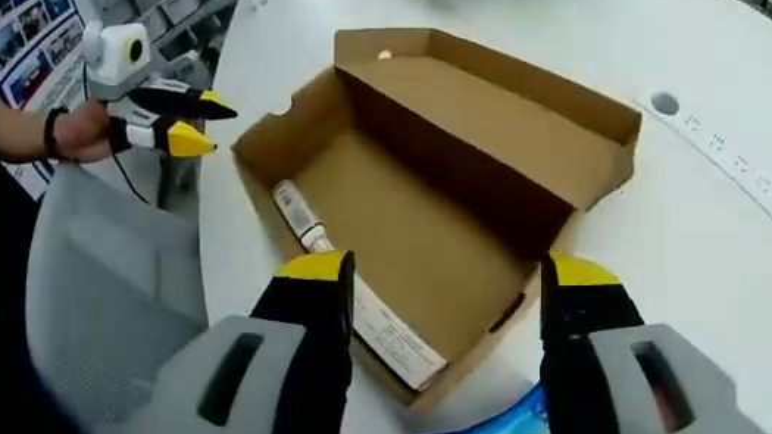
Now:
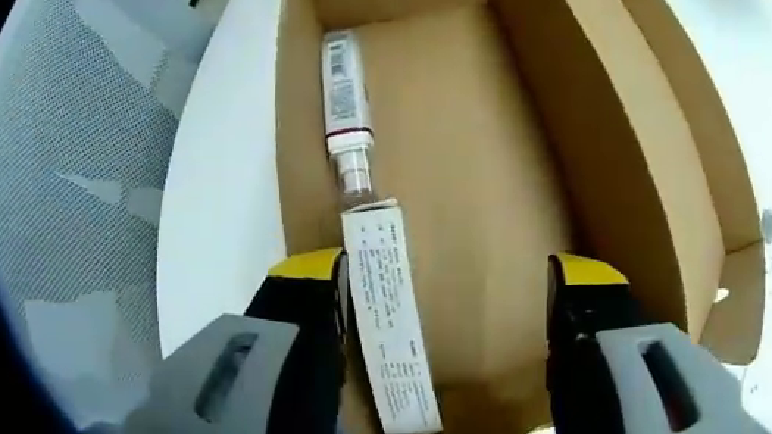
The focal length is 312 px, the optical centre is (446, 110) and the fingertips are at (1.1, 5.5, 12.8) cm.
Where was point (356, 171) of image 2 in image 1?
[325, 248]
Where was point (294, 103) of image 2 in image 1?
[274, 227]
